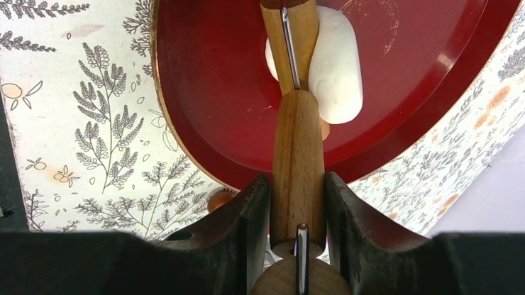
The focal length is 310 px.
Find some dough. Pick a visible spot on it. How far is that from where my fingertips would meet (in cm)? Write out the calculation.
Where the fingertips would meet: at (296, 177), depth ≈ 14.9 cm
Dough: at (335, 76), depth ≈ 17.3 cm
Ahead = object depth - fingertip depth = 17.3 - 14.9 = 2.4 cm
Right of the fingertips ≈ 2.2 cm
Down from the fingertips ≈ -5.4 cm
Total distance = sqrt(ahead^2 + right^2 + down^2) = sqrt(2.4^2 + 2.2^2 + (-5.4)^2) = 6.3 cm
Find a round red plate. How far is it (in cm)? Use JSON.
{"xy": [413, 8], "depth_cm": 24.2}
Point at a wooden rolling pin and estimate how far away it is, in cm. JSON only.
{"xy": [298, 164], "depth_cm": 13.4}
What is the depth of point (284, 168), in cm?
13.3
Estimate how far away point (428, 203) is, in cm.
59.1
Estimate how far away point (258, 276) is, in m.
0.094
